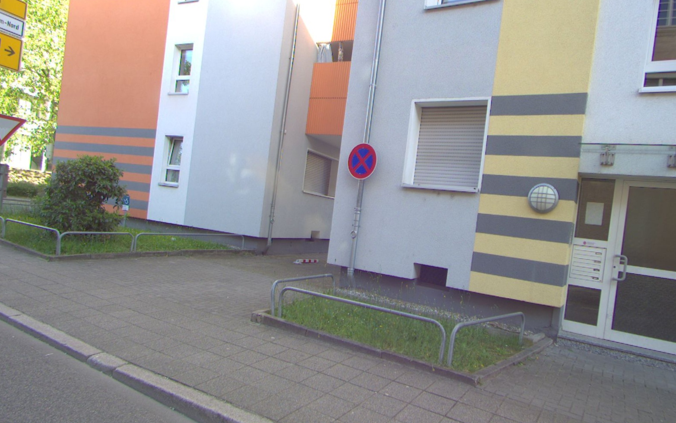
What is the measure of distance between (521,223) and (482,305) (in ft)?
4.30

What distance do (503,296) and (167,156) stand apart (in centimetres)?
1174

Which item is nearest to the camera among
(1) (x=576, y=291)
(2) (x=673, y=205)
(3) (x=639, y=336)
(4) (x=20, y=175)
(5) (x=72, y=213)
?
(3) (x=639, y=336)

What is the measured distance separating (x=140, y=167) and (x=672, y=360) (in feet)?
47.8

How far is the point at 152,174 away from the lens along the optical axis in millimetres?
14169

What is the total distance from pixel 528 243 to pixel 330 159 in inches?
404

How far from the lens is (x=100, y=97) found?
15.7 metres

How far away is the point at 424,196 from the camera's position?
6.68m

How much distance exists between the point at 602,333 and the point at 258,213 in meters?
8.87

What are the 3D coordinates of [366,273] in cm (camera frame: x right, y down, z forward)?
(50, 104, 732)

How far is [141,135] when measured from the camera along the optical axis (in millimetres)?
14527

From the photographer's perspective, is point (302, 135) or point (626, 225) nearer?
point (626, 225)

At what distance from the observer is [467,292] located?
6.25 metres

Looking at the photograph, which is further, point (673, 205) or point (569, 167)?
point (673, 205)

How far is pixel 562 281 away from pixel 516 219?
3.27ft

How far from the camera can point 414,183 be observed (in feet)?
23.2

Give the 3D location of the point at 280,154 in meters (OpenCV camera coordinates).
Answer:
(-1.61, -1.54, 12.25)

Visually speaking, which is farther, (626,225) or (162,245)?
(162,245)

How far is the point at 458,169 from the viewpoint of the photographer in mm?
6681

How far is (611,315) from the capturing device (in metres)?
5.50

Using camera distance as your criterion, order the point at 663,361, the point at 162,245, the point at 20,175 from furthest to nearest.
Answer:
1. the point at 20,175
2. the point at 162,245
3. the point at 663,361

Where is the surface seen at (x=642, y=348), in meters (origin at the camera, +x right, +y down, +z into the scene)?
(3.97, 1.72, 5.26)

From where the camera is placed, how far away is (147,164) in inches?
565
